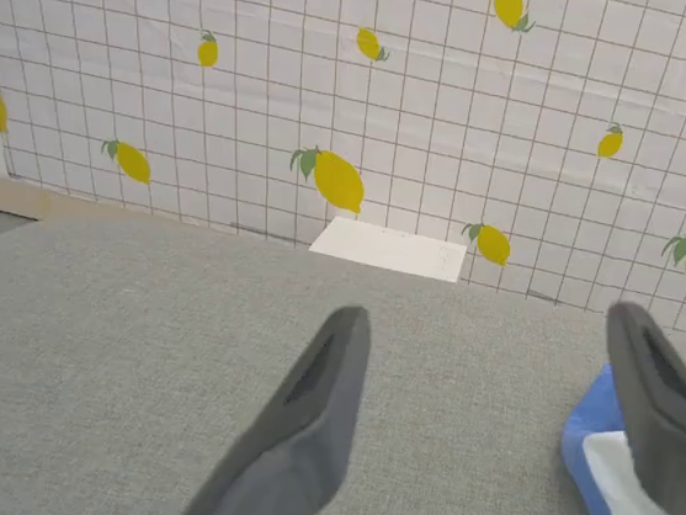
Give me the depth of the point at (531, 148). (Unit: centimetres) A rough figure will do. approx. 84 centimetres
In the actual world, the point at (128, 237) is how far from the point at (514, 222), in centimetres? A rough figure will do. approx. 60 centimetres
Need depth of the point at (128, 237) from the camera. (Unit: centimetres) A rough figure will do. approx. 47 centimetres
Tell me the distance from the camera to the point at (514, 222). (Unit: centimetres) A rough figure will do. approx. 90 centimetres
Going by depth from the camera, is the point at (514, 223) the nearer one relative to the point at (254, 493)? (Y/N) N
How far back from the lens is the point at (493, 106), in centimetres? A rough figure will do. approx. 83 centimetres
